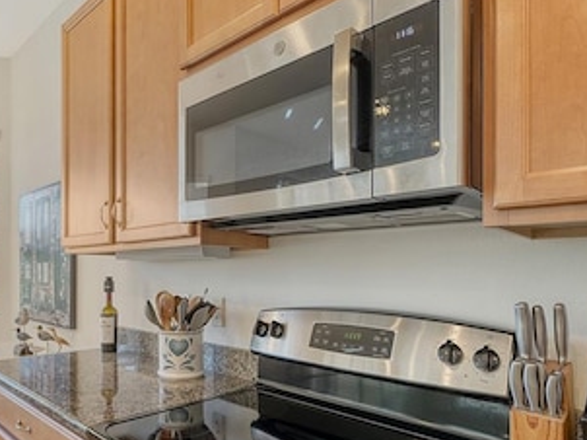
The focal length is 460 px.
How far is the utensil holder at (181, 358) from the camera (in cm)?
156.3
